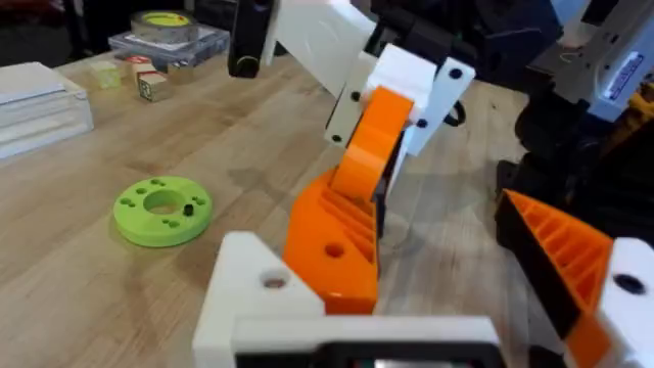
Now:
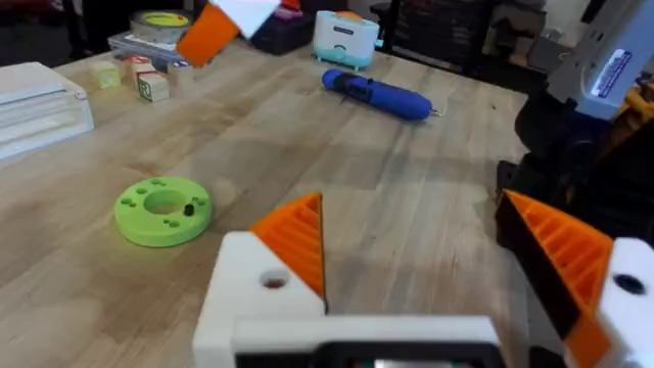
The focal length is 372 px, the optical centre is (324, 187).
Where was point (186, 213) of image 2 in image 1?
[186, 213]
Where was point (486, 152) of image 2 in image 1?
[486, 152]
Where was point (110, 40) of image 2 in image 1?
[111, 40]
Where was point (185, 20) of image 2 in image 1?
[186, 21]
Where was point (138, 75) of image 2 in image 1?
[138, 75]
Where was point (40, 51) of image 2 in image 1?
[41, 51]
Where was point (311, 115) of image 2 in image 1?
[311, 114]
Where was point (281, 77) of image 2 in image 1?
[281, 77]
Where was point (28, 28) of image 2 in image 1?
[28, 28]
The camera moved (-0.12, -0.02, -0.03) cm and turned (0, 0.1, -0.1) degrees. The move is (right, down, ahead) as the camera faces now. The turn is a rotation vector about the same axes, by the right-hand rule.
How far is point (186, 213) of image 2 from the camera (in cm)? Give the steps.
In image 1: (186, 213)
Lens distortion: small
Corrected for the turn = (186, 213) rotated by (0, -0.1, 0.1) degrees = (185, 213)
Shift in x = 185 − 186 = -1 px, too small to triangulate
Depth ≈ 35.4 cm
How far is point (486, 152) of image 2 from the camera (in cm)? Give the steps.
In image 1: (486, 152)
Lens distortion: small
Corrected for the turn = (486, 152) rotated by (0, -0.1, 0.1) degrees = (485, 152)
Shift in x = 485 − 486 = -1 px, too small to triangulate
Depth ≈ 60.5 cm
